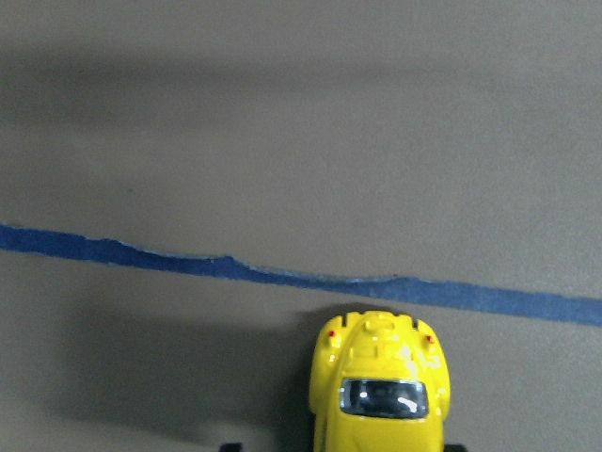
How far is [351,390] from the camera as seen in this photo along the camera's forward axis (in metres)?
0.13

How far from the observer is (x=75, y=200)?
174 millimetres

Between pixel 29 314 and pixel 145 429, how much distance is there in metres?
0.07

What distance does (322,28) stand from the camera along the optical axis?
16.5 cm

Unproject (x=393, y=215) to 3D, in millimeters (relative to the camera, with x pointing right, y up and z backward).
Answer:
(34, 4, -164)

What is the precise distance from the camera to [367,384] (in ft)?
0.44

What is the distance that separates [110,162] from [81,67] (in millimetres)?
40

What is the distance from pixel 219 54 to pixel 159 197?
0.06m

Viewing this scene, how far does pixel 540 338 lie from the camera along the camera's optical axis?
6.32 inches

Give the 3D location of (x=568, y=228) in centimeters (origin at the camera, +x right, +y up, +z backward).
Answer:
(9.7, -0.1, -15.9)

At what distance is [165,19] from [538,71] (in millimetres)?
142

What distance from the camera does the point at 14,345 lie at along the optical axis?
17.7 cm

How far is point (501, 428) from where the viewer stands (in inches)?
6.38

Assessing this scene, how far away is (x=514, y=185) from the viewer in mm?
160

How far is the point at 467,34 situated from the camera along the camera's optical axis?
0.527ft

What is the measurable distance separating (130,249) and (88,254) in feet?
0.06

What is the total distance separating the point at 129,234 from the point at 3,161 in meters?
0.06

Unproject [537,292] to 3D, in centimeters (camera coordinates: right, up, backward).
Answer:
(8.7, -2.5, -16.0)
